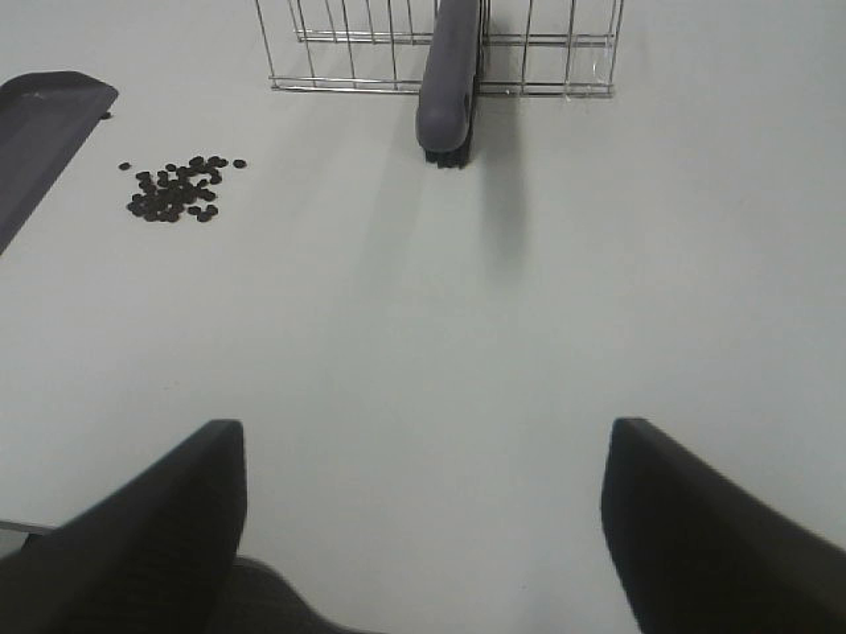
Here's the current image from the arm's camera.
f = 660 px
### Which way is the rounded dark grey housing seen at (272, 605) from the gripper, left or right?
left

